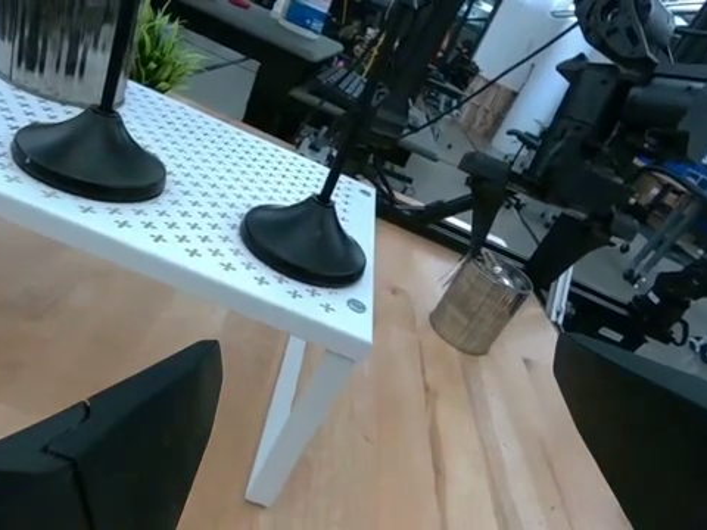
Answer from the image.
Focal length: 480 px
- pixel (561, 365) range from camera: 10.6 centimetres.
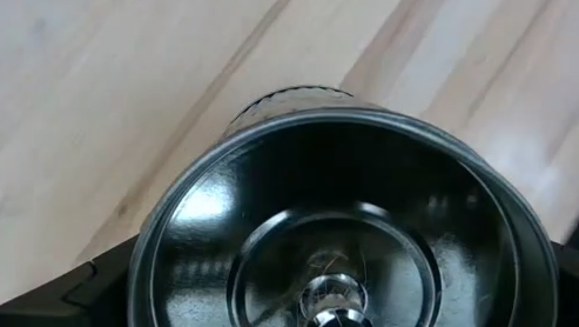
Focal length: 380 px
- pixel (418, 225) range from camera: 6.8 centimetres.
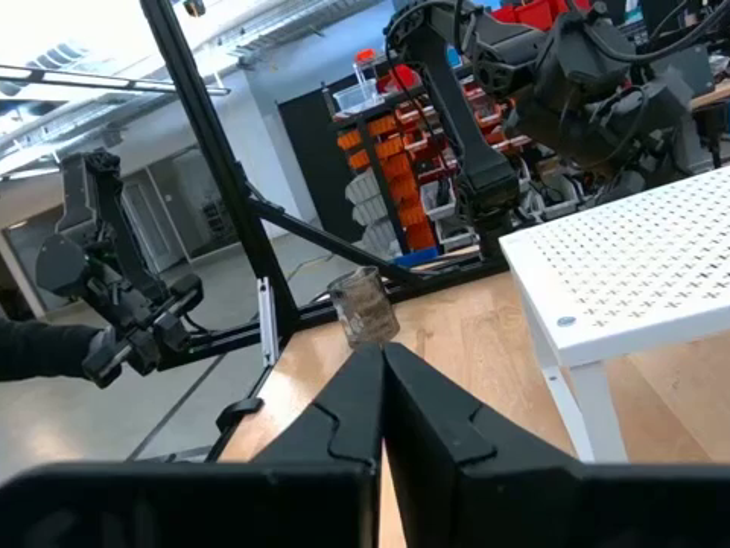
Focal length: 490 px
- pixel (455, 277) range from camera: 77.7 centimetres.
